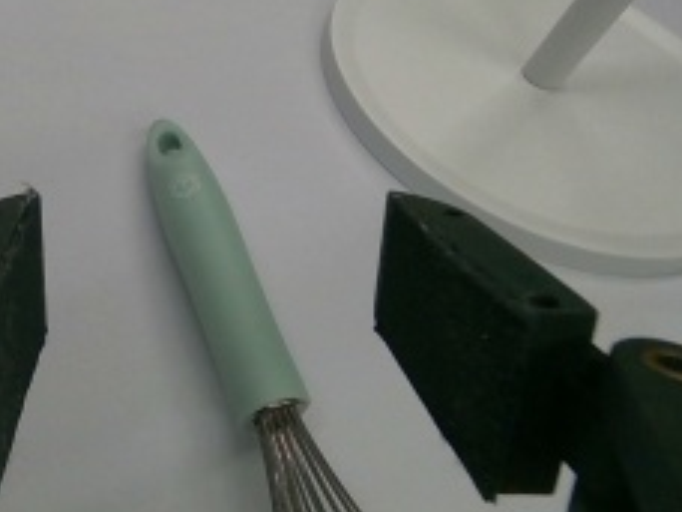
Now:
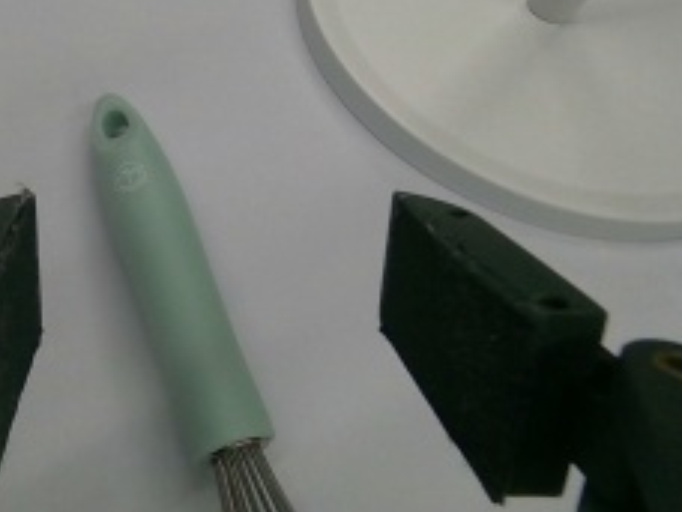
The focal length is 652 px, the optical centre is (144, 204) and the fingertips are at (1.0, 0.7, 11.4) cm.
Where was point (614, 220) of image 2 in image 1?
[602, 253]
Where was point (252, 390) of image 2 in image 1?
[288, 357]
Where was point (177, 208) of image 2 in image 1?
[225, 212]
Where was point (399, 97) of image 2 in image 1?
[412, 139]
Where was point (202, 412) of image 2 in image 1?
[243, 375]
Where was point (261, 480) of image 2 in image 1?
[302, 441]
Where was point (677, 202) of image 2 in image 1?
[656, 241]
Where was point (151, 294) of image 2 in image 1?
[201, 281]
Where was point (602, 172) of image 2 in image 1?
[590, 213]
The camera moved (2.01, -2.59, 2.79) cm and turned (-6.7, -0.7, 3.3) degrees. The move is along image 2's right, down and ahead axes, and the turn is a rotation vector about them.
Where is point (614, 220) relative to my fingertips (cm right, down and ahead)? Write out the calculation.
In image 1: (602, 253)
Lens distortion: small
Corrected for the turn = (602, 253) rotated by (6.7, 0.7, -3.3) degrees = (614, 150)
Disparity in y = 150 - 220 = -70 px
Pixels from centre = 150 - 204 = -54 px
Depth = (focal length * move down - pixels from centre * move ahead) / disparity = (652 * (-2.59) - (-54) * 2.79) / (-70) = (-1688.68 - (-150.66)) / (-70) = -1538.02 / (-70) = 22.0 cm
Right of the camera ~ 16.1 cm
Down from the camera ~ 0.5 cm
Offset = (right, down, depth) - fingertips = (16.1, 0.5, 22.0) - (1.0, 0.7, 11.4) = (15.1, -0.2, 10.6) cm
If I closed now, would that point be between the fingertips? no
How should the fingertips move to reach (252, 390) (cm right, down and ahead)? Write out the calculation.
In image 1: (288, 357)
Lens distortion: small
Corrected for the turn = (288, 357) rotated by (6.7, 0.7, -3.3) degrees = (300, 270)
Disparity in y = 270 - 390 = -120 px
Pixels from centre = 270 - 204 = 66 px
Depth = (focal length * move down - pixels from centre * move ahead) / disparity = (652 * (-2.59) - 66 * 2.79) / (-120) = (-1688.68 - 184.14) / (-120) = -1872.82 / (-120) = 15.6 cm
Right of the camera = (x - centre x) * depth / focal length = (252 - 144) * 15.6 / 652 = 2.6 cm
Down from the camera = (y - centre y) * depth / focal length = (390 - 204) * 15.6 / 652 = 4.5 cm
Offset = (right, down, depth) - fingertips = (2.6, 4.5, 15.6) - (1.0, 0.7, 11.4) = (1.6, 3.8, 4.2) cm
If I closed now, would that point be between the fingertips? no
